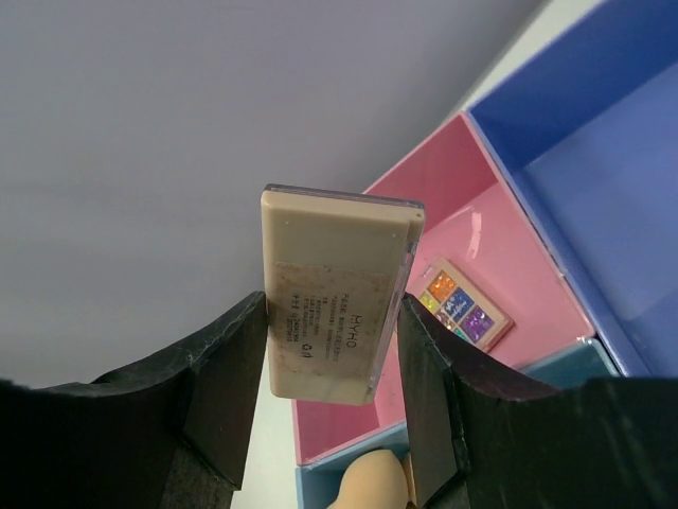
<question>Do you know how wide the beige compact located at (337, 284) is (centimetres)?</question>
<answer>Approximately 4.3 centimetres.</answer>
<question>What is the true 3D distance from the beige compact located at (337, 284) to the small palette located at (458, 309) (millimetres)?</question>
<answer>Just about 160 millimetres.</answer>
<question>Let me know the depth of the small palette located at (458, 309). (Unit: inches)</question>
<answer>I'd say 10.6 inches.</answer>
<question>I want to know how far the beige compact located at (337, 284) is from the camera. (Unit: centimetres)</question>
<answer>13.0 centimetres or so.</answer>
